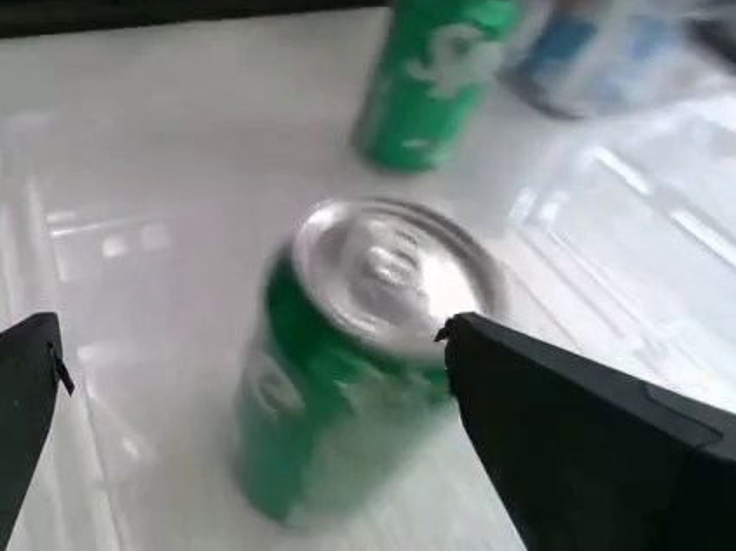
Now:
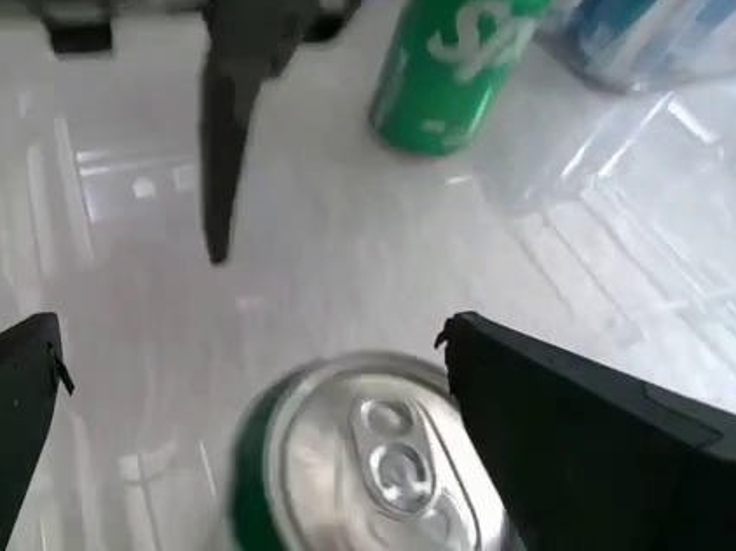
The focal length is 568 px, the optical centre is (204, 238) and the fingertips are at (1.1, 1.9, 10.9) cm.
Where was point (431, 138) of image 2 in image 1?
[412, 155]
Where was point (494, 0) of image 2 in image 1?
[463, 27]
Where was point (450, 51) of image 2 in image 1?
[428, 72]
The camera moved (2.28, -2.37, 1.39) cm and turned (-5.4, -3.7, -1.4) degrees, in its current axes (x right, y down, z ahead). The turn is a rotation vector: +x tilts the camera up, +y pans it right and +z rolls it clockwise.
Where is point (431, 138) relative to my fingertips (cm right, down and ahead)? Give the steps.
Match in image 1: (412, 155)
Lens distortion: small
Corrected for the turn = (412, 155) rotated by (5.4, 3.7, 1.4) degrees = (462, 102)
Disparity in y = 102 - 138 = -36 px
Pixels from centre = 102 - 238 = -136 px
Depth = (focal length × move down - pixels from centre × move ahead) / disparity = (568 × (-2.37) - (-136) × 1.39) / (-36) = (-1346.16 - (-189.04)) / (-36) = -1157.12 / (-36) = 32.1 cm
Right of the camera = (x - centre x) × depth / focal length = (431 - 204) × 32.1 / 568 = 12.8 cm
Down from the camera = (y - centre y) × depth / focal length = (138 - 238) × 32.1 / 568 = -5.7 cm
Offset = (right, down, depth) - fingertips = (12.8, -5.7, 32.1) - (1.1, 1.9, 10.9) = (11.7, -7.6, 21.2) cm
Between the fingers? no
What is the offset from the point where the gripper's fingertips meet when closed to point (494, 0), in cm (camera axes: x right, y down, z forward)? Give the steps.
Match in image 1: (463, 27)
Lens distortion: small
Corrected for the turn = (463, 27) rotated by (5.4, 3.7, 1.4) degrees = (527, -37)
Disparity in y = -37 - 0 = -37 px
Pixels from centre = -37 - 238 = -275 px
Depth = (focal length × move down - pixels from centre × move ahead) / disparity = (568 × (-2.37) - (-275) × 1.39) / (-37) = (-1346.16 - (-382.25)) / (-37) = -963.91 / (-37) = 26.1 cm
Right of the camera ≈ 13.4 cm
Down from the camera ≈ -11.1 cm
Offset = (right, down, depth) - fingertips = (13.4, -11.1, 26.1) - (1.1, 1.9, 10.9) = (12.3, -13.0, 15.2) cm
Between the fingers? no
